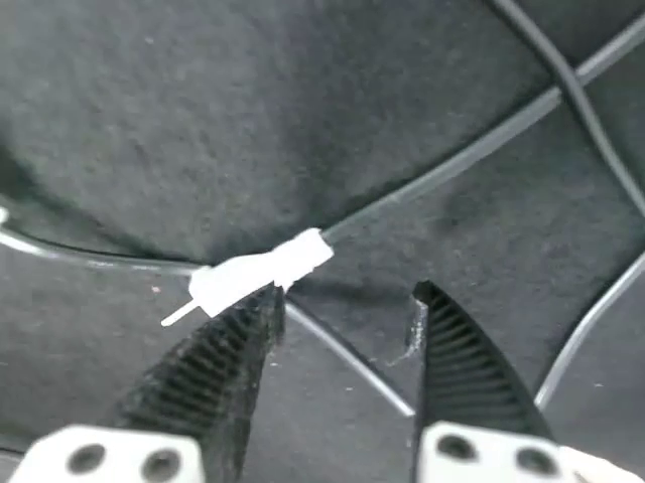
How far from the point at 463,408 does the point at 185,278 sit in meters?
0.09

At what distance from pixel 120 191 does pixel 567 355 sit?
6.32 inches

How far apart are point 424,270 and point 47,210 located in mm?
111

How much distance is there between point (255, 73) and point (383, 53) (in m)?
0.03

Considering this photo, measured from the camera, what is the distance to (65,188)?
0.409 ft

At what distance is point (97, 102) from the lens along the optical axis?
0.364 feet

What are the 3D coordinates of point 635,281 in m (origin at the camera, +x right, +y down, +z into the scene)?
(0.102, 0.015, 0.147)

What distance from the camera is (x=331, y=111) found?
0.371 ft

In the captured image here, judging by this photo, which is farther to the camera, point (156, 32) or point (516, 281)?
point (516, 281)

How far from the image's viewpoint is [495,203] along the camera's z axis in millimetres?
129

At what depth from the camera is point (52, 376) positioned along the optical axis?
17.0 cm

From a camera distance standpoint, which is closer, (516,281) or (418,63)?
(418,63)

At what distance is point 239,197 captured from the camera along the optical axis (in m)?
0.13

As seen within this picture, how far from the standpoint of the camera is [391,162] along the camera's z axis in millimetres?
122

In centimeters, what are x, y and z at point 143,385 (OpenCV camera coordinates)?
(-3.4, 3.0, 9.1)

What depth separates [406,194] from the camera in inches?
4.99

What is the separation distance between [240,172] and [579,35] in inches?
3.42

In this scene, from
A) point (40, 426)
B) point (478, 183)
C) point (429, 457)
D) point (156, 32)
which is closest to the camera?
point (429, 457)

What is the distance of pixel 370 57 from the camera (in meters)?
0.11

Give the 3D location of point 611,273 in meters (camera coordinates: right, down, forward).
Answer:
(0.093, 0.012, 0.145)

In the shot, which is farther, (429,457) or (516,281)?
(516,281)

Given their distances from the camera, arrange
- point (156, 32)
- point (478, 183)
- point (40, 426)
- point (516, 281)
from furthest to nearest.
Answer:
point (40, 426) > point (516, 281) > point (478, 183) > point (156, 32)
